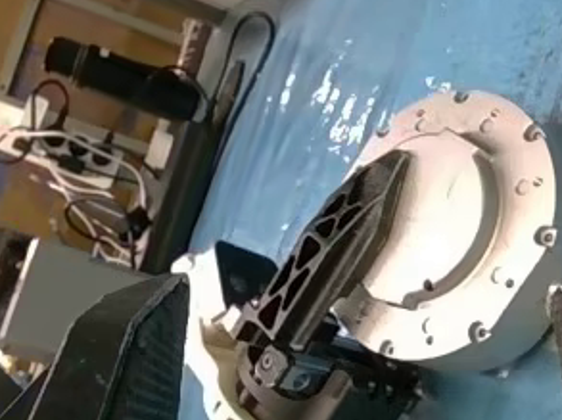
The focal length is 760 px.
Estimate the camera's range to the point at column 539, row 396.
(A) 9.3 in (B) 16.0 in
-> A
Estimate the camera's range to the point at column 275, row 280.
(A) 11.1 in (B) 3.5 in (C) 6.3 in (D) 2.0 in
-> A
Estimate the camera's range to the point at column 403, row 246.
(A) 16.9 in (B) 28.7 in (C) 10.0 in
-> C
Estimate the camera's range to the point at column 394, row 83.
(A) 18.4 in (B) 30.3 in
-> A
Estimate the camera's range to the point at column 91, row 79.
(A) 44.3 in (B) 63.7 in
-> A
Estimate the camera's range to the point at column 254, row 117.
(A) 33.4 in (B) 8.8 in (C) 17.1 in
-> A
